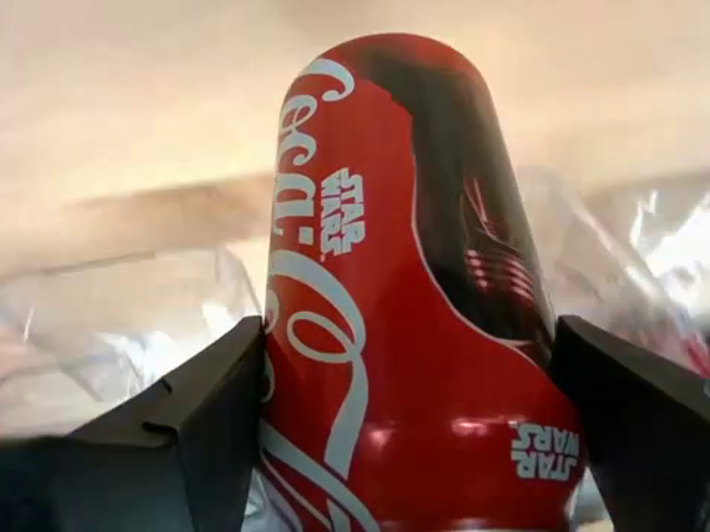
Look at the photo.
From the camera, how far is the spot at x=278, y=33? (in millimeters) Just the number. 196
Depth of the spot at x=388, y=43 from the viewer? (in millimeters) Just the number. 107
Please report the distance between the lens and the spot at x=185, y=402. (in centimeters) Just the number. 6.9
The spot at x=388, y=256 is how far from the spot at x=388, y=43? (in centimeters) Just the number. 5.3
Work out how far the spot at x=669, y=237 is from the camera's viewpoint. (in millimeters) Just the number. 350
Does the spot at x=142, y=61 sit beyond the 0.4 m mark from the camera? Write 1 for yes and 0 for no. 0
